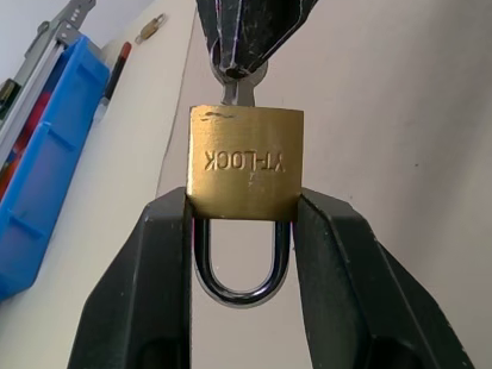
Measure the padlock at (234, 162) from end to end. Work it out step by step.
True size ≈ 2.4 cm
Opposite edges: (189, 160), (301, 165)
Size in pixels = sqrt((301 - 189)^2 + (165 - 160)^2) = 112 px
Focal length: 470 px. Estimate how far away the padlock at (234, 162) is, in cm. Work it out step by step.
Distance from the camera = focal length * true size / size in pixels = 470 * 2.4 / 112 = 10.1 cm
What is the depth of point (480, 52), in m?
0.211
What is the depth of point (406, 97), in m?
0.227
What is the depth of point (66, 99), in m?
0.559
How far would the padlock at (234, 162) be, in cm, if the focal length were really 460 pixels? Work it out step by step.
Distance from the camera = focal length * true size / size in pixels = 460 * 2.4 / 112 = 9.9 cm
